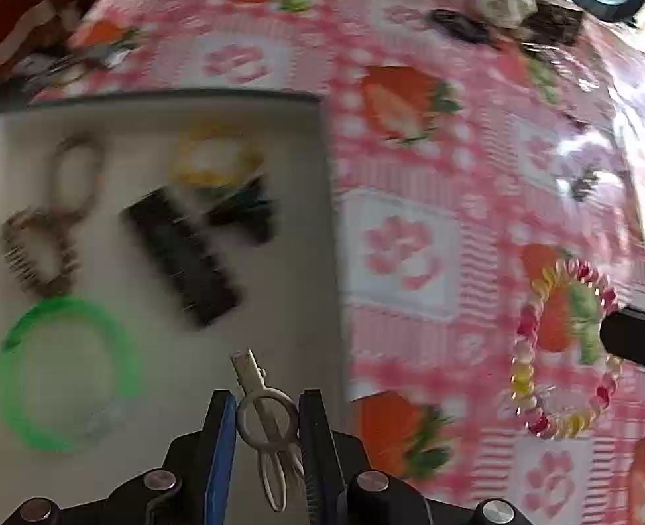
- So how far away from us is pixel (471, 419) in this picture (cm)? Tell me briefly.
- Pixel (471, 419) sits 20.8 cm from the camera.
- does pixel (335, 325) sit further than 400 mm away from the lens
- no
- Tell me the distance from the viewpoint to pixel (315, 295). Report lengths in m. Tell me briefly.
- In this image, the depth of pixel (315, 295) is roughly 0.210 m.
